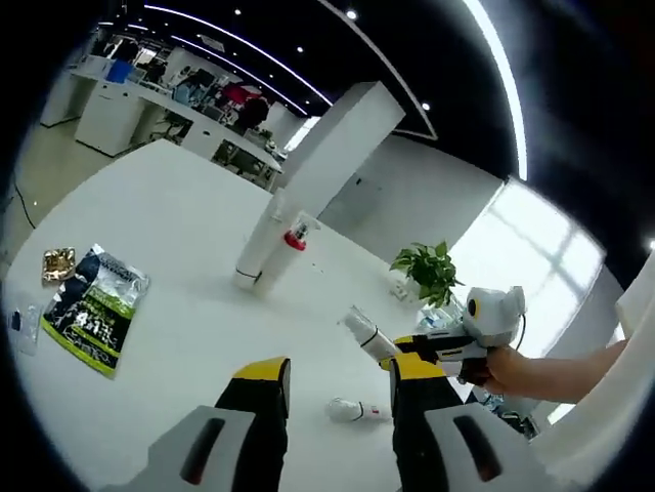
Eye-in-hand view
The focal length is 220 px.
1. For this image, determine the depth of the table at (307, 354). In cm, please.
approx. 33.8 centimeters
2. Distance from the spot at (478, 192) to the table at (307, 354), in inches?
approx. 113.4 inches
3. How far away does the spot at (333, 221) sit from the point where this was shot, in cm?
approx. 365.5 centimeters
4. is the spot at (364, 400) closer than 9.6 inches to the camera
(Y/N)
N
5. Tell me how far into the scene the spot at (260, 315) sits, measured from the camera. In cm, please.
approx. 33.6 centimeters
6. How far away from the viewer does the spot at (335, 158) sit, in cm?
approx. 259.6 centimeters
